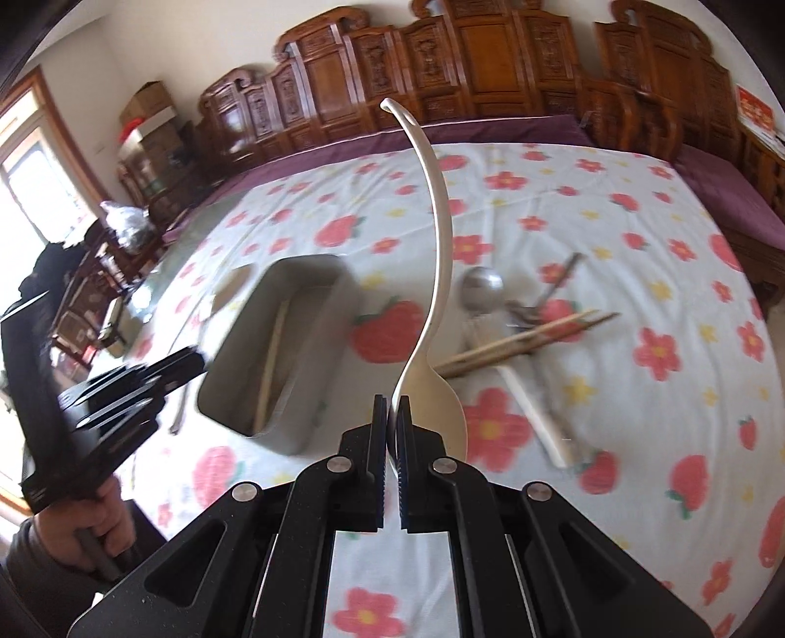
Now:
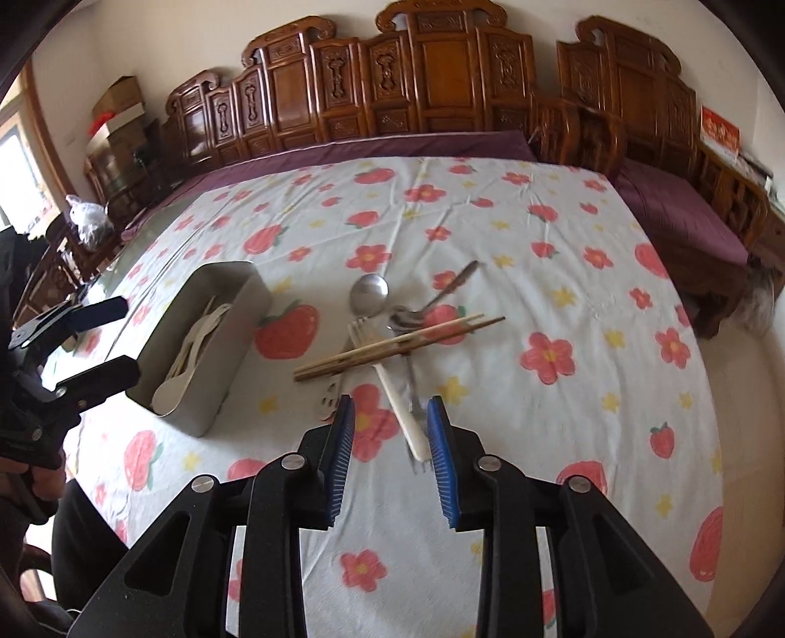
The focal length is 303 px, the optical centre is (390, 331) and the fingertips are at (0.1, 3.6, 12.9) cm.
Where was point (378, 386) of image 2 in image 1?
[505, 389]
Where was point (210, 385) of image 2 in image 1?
[303, 396]
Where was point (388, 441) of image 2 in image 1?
[521, 448]
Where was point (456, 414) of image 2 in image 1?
[586, 414]
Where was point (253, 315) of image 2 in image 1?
[348, 314]
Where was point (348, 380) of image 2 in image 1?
[471, 384]
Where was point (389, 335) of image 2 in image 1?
[508, 334]
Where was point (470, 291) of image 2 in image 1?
[580, 285]
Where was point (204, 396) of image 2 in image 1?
[297, 408]
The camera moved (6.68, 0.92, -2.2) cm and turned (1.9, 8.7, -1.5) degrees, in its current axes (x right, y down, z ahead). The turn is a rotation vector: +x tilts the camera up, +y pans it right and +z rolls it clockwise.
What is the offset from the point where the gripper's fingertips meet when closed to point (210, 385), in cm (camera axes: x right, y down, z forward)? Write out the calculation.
Match in image 1: (303, 396)
Lens distortion: too large to triangulate
Estimated depth ≈ 25.7 cm
Right of the camera ≈ -17.8 cm
Down from the camera ≈ 5.4 cm
From the fingertips = (right, down, depth) − fingertips = (-17.8, 5.4, 25.7) − (0.1, 3.6, 12.9) = (-17.9, 1.8, 12.8) cm
Would closing now pinch that exact spot? no
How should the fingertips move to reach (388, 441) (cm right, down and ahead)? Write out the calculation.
Match in image 1: (521, 448)
Lens distortion: too large to triangulate
Estimated depth ≈ 23.2 cm
Right of the camera ≈ -0.2 cm
Down from the camera ≈ 8.9 cm
From the fingertips = (right, down, depth) − fingertips = (-0.2, 8.9, 23.2) − (0.1, 3.6, 12.9) = (-0.3, 5.3, 10.3) cm
Would closing now pinch that exact spot? no
